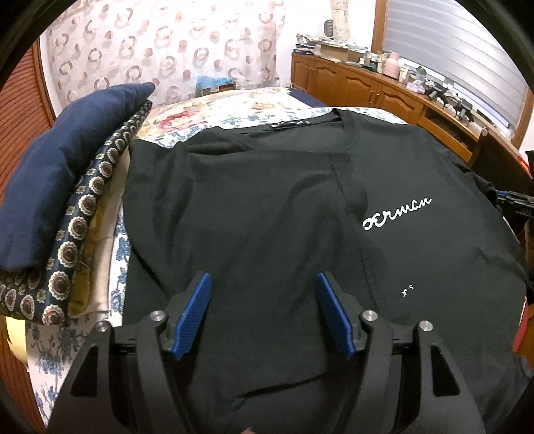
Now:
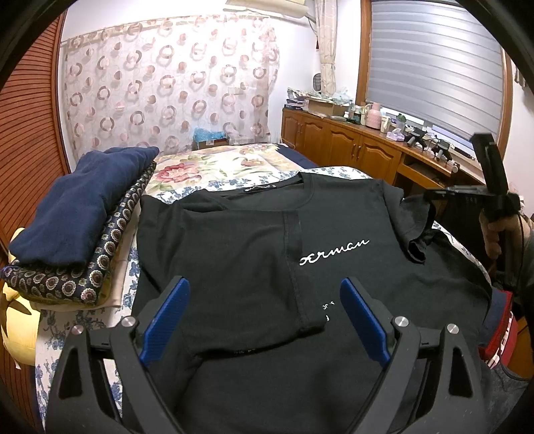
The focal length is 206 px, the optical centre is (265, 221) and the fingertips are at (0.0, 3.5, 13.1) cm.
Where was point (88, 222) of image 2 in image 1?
[42, 193]
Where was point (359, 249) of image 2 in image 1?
[424, 210]
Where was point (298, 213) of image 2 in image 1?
[349, 156]
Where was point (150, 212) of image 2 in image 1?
[143, 162]
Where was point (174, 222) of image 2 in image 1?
[177, 172]
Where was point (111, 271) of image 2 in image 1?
[88, 260]
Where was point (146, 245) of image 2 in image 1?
[137, 210]
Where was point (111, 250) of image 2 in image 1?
[79, 231]
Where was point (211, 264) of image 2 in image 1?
[240, 230]
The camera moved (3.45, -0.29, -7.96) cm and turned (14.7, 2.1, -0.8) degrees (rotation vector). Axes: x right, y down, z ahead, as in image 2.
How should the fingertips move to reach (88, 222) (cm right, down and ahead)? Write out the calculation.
In image 1: (42, 193)
Lens distortion: too large to triangulate
Depth by eye ≈ 13.7 cm
Right of the camera ≈ -16.3 cm
Down from the camera ≈ 0.1 cm
From the fingertips = (right, down, depth) - fingertips = (-16.3, 0.1, 13.7) - (0.0, 3.5, 13.1) = (-16.3, -3.4, 0.6) cm
Between the fingers? no
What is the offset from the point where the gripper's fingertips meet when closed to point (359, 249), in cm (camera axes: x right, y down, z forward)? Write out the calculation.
In image 1: (424, 210)
Lens distortion: too large to triangulate
Depth by eye ≈ 24.7 cm
Right of the camera ≈ 12.4 cm
Down from the camera ≈ 3.7 cm
From the fingertips = (right, down, depth) - fingertips = (12.4, 3.7, 24.7) - (0.0, 3.5, 13.1) = (12.4, 0.2, 11.6) cm
Between the fingers? no
